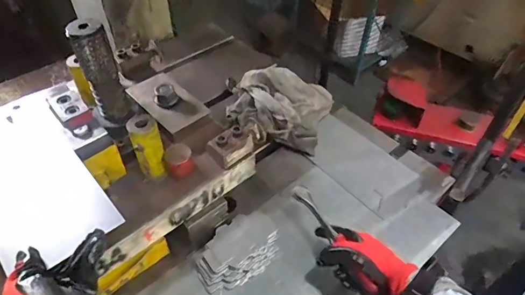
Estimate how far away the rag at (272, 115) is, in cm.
83.5
